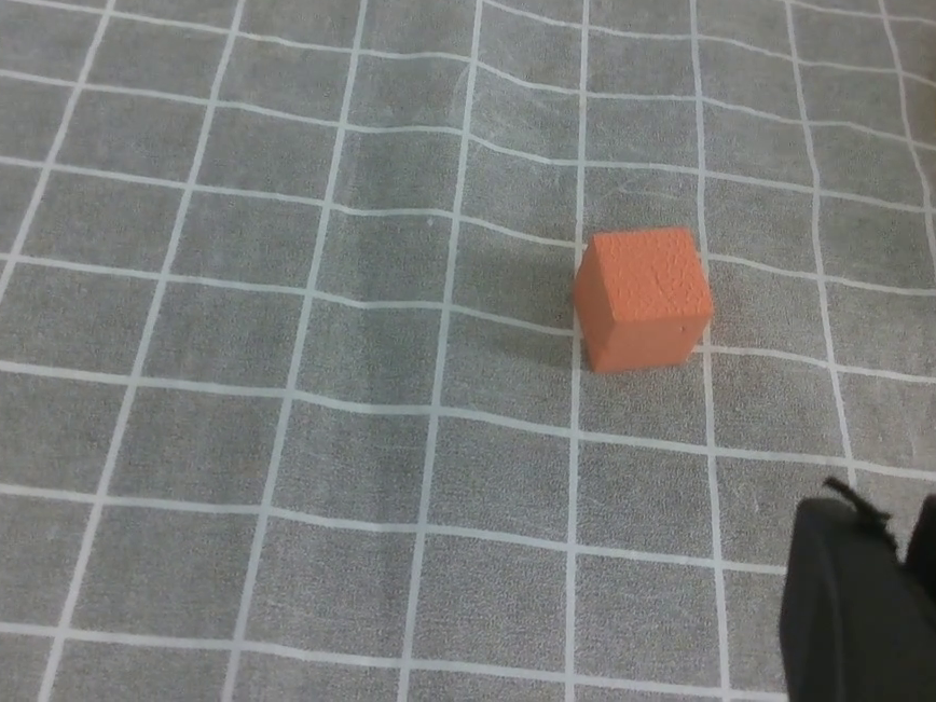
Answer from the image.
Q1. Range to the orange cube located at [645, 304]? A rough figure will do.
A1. 32 cm

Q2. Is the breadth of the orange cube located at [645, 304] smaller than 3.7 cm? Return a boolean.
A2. false

